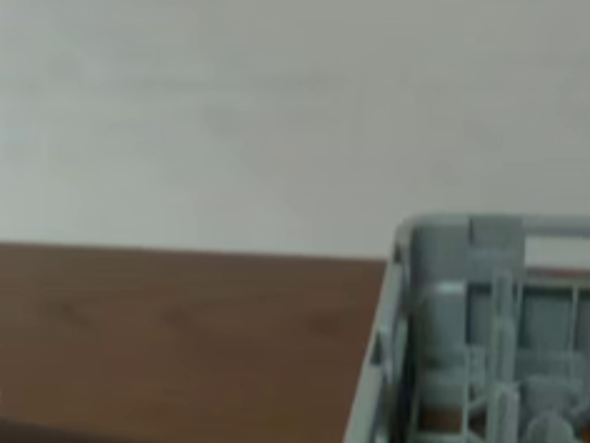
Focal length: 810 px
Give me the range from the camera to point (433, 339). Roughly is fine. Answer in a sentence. It's 487 millimetres away.
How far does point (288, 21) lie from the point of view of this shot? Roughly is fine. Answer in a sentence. Its depth is about 595 millimetres.
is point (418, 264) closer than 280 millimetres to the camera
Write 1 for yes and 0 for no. 0
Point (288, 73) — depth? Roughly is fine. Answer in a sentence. The camera is 610 millimetres from point (288, 73).
